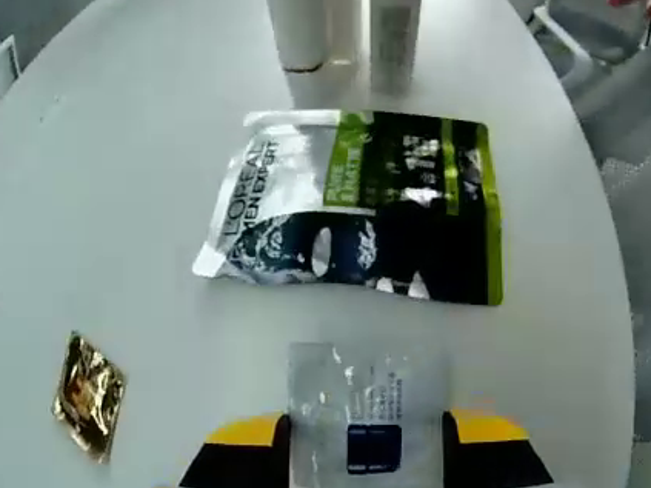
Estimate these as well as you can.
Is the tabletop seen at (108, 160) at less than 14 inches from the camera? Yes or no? Yes.
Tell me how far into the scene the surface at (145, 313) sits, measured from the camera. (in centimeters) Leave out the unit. 16.2
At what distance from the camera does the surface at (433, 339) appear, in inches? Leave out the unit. 5.5
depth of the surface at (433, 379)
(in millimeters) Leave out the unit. 115
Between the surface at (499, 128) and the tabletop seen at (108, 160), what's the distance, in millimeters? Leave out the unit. 297
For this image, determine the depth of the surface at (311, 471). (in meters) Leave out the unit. 0.106
